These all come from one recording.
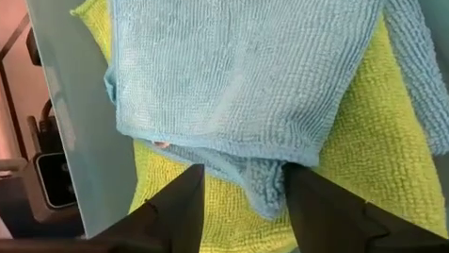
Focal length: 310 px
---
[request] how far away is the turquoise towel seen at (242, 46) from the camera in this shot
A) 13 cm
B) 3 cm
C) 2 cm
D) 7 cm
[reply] A
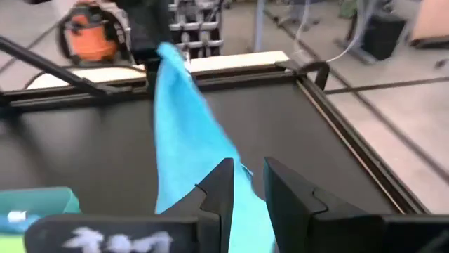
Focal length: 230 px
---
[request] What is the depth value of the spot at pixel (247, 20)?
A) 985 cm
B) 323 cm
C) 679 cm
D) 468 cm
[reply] B
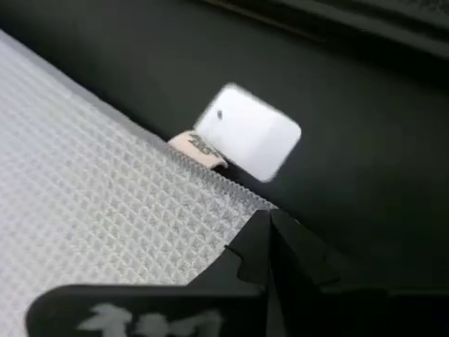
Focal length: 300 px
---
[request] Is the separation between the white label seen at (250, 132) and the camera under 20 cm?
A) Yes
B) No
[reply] A
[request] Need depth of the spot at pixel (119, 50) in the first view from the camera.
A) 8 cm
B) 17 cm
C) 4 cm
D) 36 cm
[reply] B
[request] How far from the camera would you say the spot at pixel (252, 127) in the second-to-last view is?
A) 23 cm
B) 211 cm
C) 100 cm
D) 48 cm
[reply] D
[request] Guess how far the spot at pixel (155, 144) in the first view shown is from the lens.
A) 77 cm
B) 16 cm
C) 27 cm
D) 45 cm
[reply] B
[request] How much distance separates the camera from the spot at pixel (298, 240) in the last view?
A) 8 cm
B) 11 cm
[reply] A
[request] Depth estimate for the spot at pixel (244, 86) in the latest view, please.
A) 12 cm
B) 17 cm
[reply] B
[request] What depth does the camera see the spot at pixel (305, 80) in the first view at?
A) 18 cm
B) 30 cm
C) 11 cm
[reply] C
